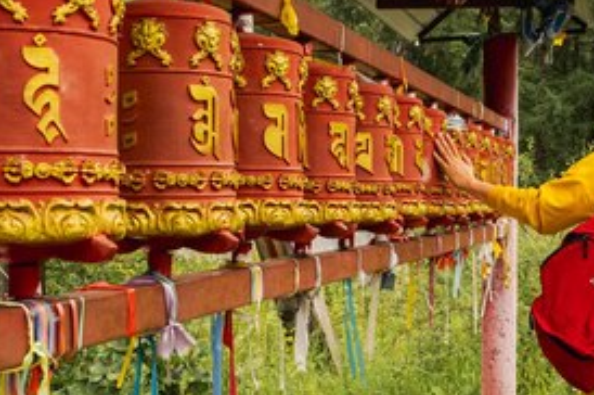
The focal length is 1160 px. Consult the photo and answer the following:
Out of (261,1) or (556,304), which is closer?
(261,1)

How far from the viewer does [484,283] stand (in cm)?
512

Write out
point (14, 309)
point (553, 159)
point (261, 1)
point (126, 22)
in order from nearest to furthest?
point (14, 309), point (126, 22), point (261, 1), point (553, 159)

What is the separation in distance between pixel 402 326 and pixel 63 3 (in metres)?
7.20

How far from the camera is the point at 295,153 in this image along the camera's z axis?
1997 mm

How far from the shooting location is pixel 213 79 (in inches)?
64.7

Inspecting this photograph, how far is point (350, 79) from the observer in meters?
2.37

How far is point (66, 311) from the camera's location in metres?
1.38

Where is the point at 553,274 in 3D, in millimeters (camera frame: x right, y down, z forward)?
(661, 197, 2968)

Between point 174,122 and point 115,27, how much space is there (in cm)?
24

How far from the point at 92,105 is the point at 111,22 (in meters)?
0.11

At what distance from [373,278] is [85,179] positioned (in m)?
1.92

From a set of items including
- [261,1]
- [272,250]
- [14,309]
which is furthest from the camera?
[272,250]

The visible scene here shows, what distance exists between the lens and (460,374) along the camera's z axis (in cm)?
694

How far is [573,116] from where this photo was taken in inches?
839

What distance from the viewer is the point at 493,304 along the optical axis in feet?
17.6

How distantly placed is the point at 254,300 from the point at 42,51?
2.67 feet

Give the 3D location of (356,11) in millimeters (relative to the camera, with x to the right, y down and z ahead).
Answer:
(1142, -3516, 22503)

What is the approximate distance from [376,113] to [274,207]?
74cm

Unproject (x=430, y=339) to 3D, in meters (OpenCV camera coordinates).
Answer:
(0.86, 0.91, 7.43)

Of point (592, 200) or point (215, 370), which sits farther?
point (592, 200)

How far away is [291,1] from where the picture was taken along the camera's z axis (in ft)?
6.90
